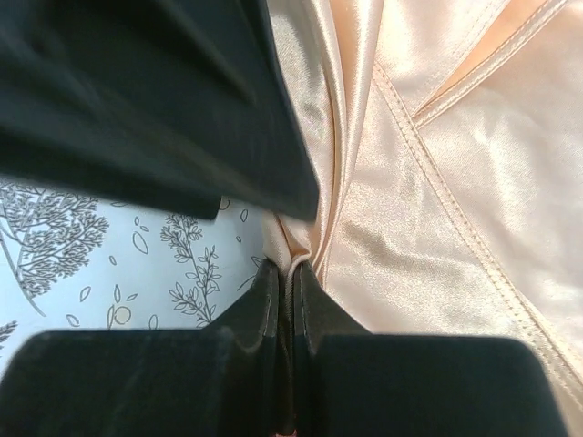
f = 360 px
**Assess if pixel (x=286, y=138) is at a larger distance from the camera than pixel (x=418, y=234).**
no

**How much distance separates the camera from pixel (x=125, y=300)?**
about 15.6 cm

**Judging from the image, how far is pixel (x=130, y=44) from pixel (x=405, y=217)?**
about 13.3 cm

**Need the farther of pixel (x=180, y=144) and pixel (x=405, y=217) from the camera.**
pixel (x=405, y=217)

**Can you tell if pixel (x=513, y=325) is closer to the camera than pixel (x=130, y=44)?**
no

